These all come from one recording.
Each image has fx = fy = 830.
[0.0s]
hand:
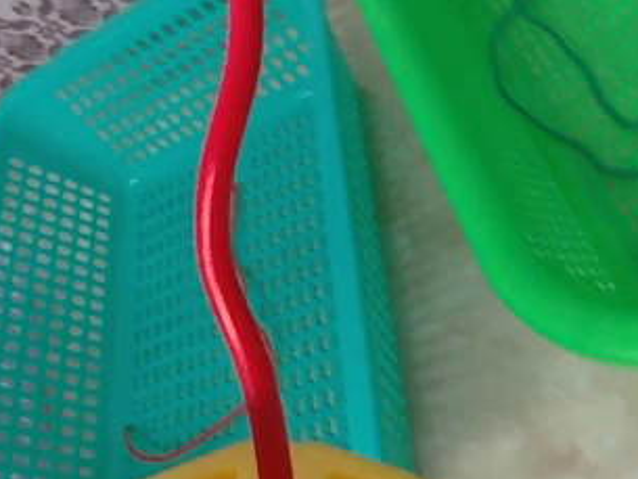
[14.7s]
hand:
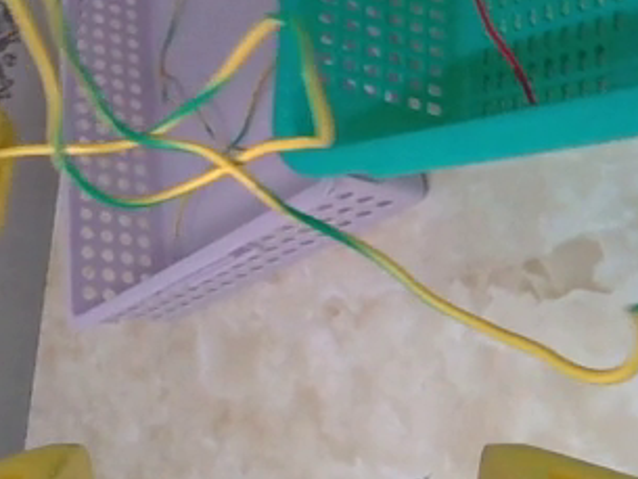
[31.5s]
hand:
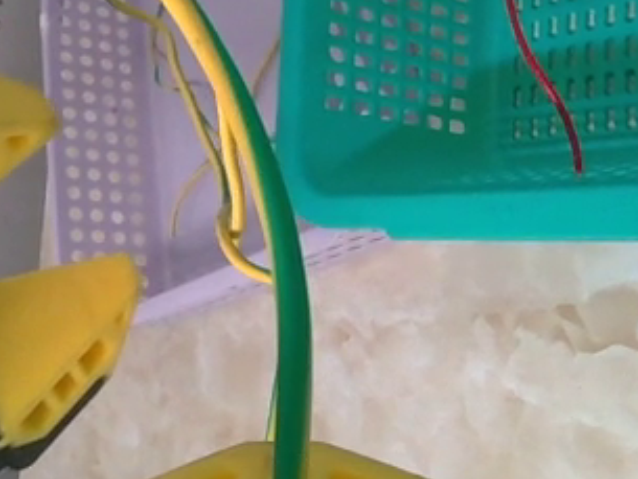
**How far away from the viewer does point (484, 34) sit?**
38.9 centimeters.

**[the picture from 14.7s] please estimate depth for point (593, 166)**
38.3 centimeters.

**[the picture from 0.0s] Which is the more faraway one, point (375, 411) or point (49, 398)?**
Point (49, 398).

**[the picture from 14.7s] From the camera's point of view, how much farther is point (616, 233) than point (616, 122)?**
10.5 centimeters.

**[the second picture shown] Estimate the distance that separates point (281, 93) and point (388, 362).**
16.0 centimeters.

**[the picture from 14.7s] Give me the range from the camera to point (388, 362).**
45.1 centimeters.

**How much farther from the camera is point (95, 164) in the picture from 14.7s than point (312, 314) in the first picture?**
14.3 centimeters.

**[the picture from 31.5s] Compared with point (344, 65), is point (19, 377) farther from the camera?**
No.

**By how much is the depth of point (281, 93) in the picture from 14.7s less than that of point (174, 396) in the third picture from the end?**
10.1 centimeters.

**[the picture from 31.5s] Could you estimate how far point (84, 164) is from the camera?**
54.9 centimeters.

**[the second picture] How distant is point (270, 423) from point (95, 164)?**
23.2 centimeters.

